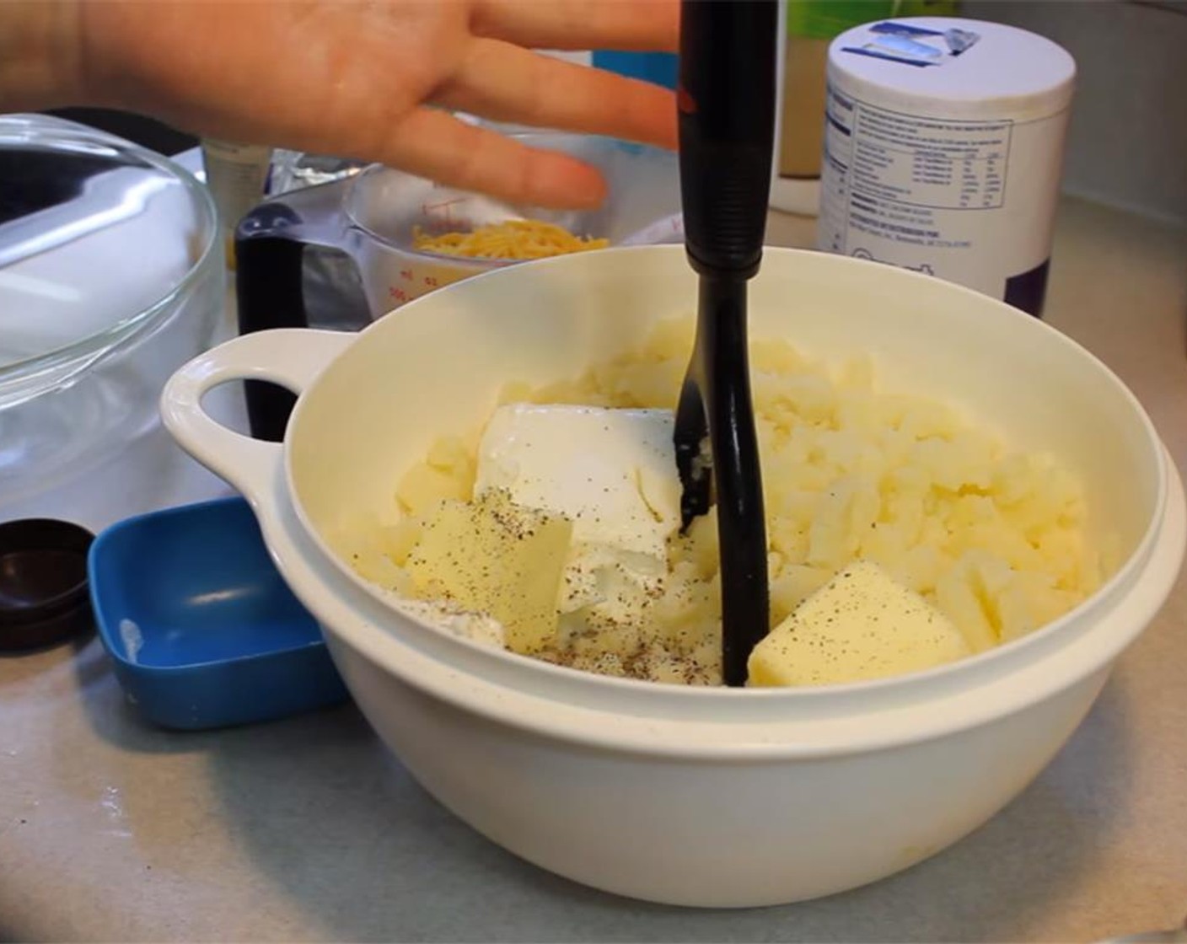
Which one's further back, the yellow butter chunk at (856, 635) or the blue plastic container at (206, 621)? The blue plastic container is further away.
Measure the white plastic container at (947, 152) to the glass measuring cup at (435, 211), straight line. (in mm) They're about 222 mm apart.
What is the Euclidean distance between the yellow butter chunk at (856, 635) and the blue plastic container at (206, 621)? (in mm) It comes to 242 mm.
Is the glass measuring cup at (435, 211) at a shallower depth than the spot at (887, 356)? No.
